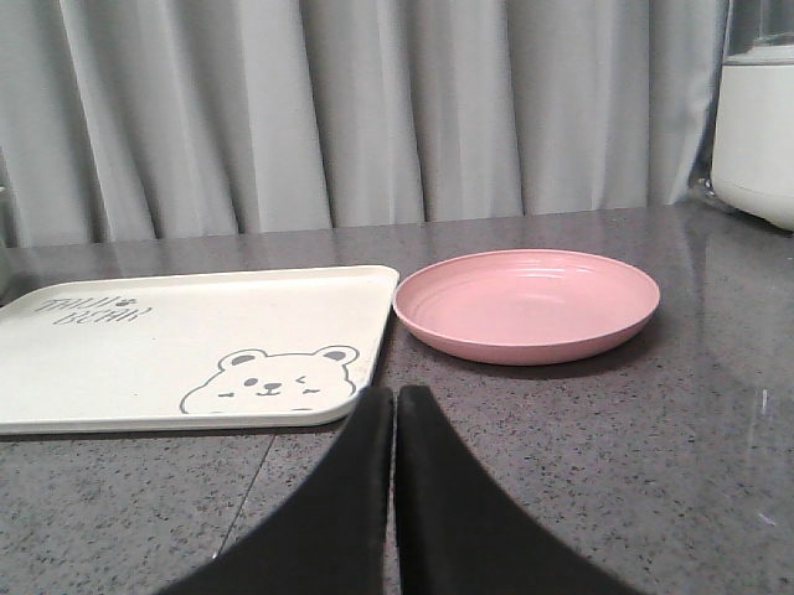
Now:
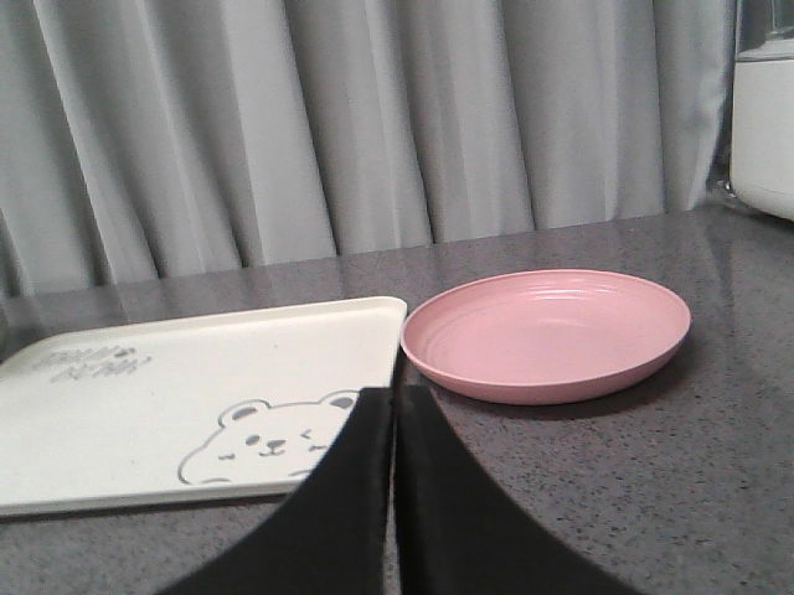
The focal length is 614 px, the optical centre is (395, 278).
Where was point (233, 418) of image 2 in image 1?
[232, 363]
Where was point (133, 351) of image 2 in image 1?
[134, 302]
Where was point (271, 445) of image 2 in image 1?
[267, 387]
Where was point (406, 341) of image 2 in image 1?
[397, 304]
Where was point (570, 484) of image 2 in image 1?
[538, 431]
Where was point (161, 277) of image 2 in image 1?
[159, 237]
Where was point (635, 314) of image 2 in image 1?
[610, 292]
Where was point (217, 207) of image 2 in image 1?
[218, 173]
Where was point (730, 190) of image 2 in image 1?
[709, 187]
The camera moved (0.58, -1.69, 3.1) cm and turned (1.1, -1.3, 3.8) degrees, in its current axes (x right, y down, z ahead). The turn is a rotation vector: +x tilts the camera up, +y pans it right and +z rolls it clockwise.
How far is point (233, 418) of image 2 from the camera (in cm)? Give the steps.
In image 1: (232, 363)
Lens distortion: small
Corrected for the turn = (232, 363) rotated by (-1.1, 1.3, -3.8) degrees = (253, 385)
Disparity in y = 385 - 418 = -33 px
Pixels from centre = 385 - 278 = 107 px
Depth = (focal length * move down - pixels from centre * move ahead) / disparity = (614 * (-1.69) - 107 * 3.1) / (-33) = (-1037.66 - 331.7) / (-33) = -1369.36 / (-33) = 41.5 cm
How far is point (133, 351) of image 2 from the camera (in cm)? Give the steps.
In image 1: (134, 302)
Lens distortion: small
Corrected for the turn = (134, 302) rotated by (-1.1, 1.3, -3.8) degrees = (153, 330)
Disparity in y = 330 - 351 = -21 px
Pixels from centre = 330 - 278 = 52 px
Depth = (focal length * move down - pixels from centre * move ahead) / disparity = (614 * (-1.69) - 52 * 3.1) / (-21) = (-1037.66 - 161.2) / (-21) = -1198.86 / (-21) = 57.1 cm
